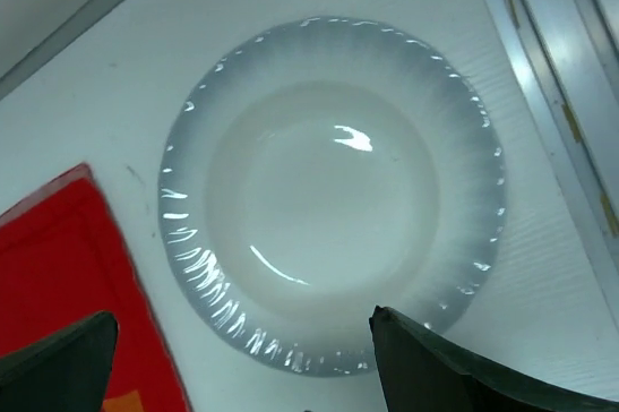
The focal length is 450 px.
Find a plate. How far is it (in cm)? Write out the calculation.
Position in the image: (333, 177)
Edges: (175, 278), (486, 110)
Size in the image = √((486 - 175)² + (278 - 110)²) = 353 px
Real size ≈ 22.2 cm
Depth = focal length · real size / size in the image = 450 · 22.2 / 353 = 28.3 cm
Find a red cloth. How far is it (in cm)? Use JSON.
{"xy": [49, 265], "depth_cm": 39.6}
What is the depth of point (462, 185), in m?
0.267
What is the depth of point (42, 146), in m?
0.387
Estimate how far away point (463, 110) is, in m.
0.260
